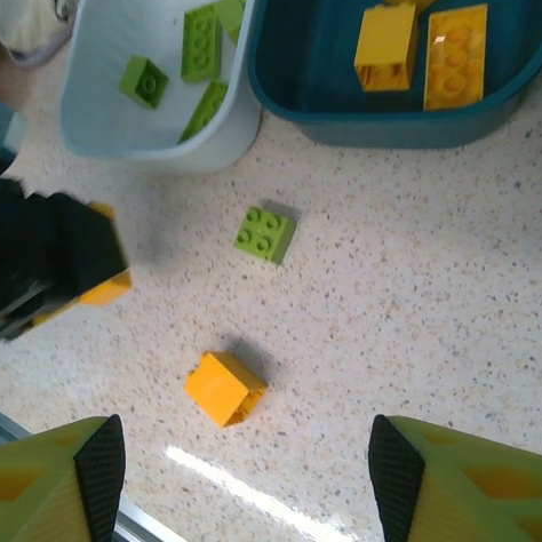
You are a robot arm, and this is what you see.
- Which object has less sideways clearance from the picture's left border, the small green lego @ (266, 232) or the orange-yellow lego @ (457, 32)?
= the small green lego
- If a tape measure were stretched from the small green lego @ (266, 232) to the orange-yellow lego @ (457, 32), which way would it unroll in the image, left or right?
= right
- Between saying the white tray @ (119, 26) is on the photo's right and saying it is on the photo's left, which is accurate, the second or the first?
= the second
